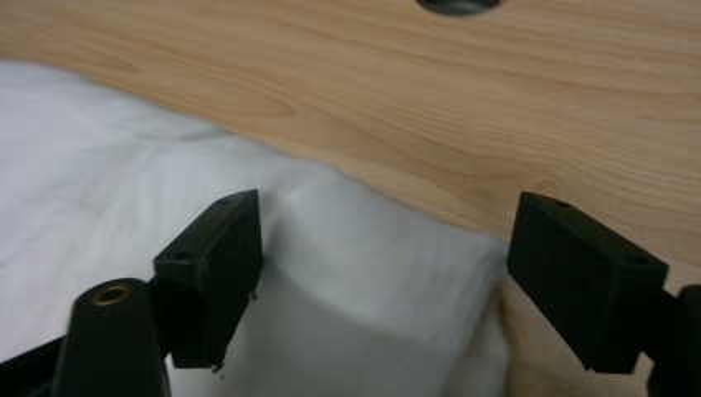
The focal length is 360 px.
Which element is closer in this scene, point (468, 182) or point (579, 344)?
point (579, 344)

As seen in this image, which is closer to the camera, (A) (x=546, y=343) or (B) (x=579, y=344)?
(B) (x=579, y=344)

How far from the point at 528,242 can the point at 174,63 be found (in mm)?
182

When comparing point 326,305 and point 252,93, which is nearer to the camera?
point 326,305

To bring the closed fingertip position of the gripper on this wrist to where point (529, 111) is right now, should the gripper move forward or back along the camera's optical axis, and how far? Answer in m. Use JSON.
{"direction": "forward", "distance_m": 0.028}

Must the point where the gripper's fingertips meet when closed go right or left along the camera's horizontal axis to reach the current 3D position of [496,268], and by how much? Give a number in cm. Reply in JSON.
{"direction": "right", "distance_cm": 3.1}

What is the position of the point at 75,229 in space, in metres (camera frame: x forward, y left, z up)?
(0.138, 0.106, -0.011)

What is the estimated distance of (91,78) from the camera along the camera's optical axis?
0.186 meters

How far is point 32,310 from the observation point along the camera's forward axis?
125 mm

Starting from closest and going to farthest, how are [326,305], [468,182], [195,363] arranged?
[195,363]
[326,305]
[468,182]

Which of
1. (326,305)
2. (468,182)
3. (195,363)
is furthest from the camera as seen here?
(468,182)

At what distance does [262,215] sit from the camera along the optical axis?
11.8 cm

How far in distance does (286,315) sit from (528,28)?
15.8 centimetres

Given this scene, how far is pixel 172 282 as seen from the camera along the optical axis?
67mm

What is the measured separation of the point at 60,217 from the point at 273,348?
108mm

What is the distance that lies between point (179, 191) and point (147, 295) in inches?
3.38

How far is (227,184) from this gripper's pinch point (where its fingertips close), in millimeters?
58

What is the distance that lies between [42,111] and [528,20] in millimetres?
234

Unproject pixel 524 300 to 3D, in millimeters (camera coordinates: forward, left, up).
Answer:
(109, -54, -31)

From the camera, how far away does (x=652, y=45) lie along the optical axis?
14.6cm

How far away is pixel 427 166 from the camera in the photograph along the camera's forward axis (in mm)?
136

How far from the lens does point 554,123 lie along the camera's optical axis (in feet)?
0.446

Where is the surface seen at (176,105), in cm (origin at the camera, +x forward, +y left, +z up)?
(16.9, 8.2, 4.5)

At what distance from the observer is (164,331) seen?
0.067 meters

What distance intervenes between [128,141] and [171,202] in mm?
42

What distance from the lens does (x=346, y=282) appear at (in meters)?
0.097

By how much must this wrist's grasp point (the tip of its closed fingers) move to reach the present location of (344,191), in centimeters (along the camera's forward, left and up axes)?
(1.2, 1.1, 1.1)
